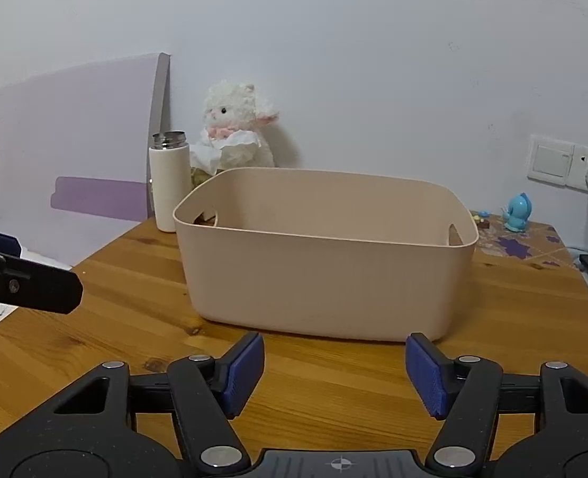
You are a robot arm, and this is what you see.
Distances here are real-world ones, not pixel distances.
The distance separating the point at (282, 269) and the point at (73, 89) is roughly 90.1 cm.
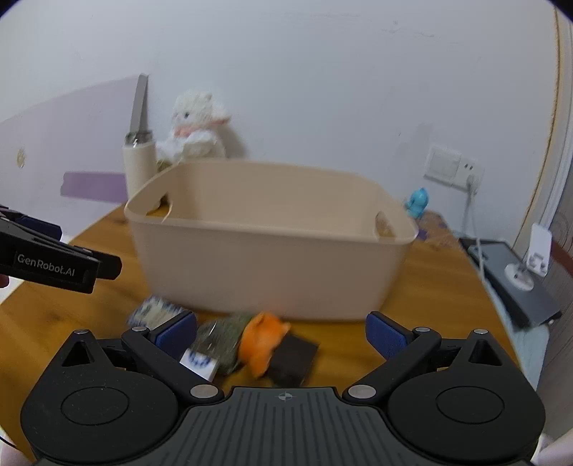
The distance separating the point at (439, 62) and the point at (235, 179) is roughly 56.3 cm.
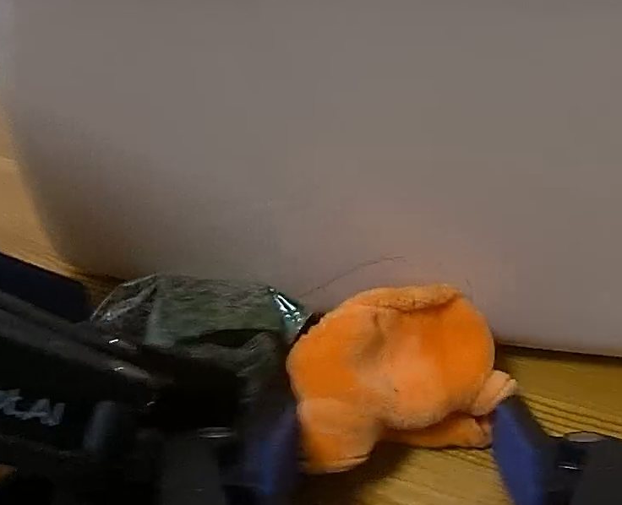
The distance separating the point at (520, 451) and the point at (566, 356) is roughly 9.2 cm.
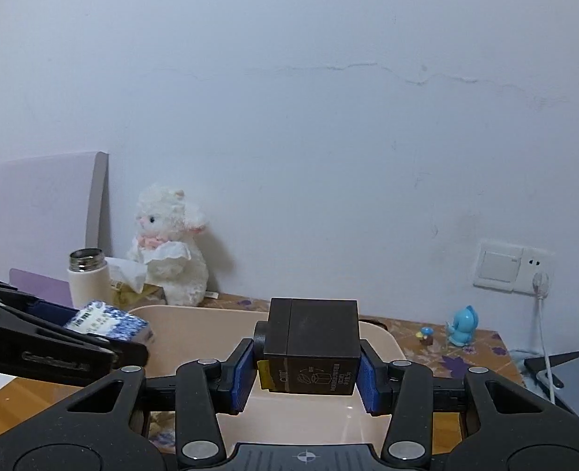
The distance separating the point at (166, 15) and the point at (436, 360) is roughly 83.9 cm.
